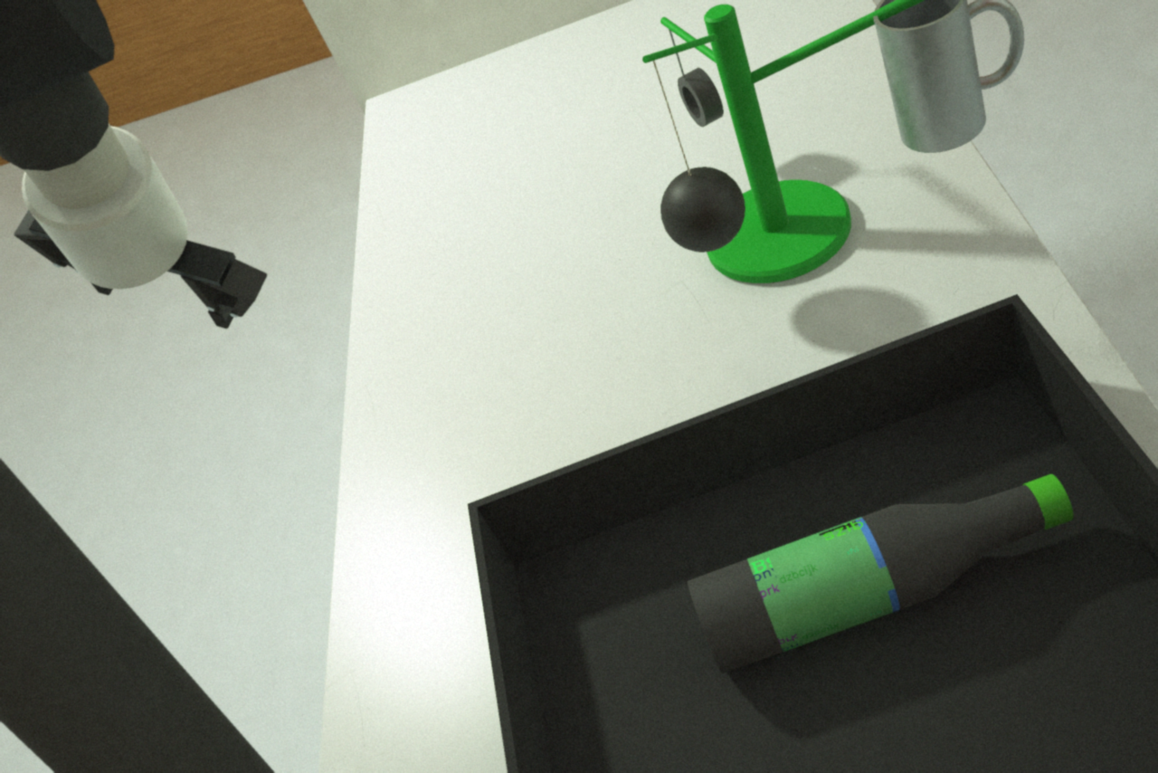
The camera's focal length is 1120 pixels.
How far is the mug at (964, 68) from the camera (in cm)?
84.6
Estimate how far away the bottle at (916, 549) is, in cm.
66.7
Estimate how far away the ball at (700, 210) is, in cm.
85.6
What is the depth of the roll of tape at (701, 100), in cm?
99.6
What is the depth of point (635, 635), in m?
0.75
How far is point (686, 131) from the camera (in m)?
1.15
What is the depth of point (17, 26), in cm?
44.8
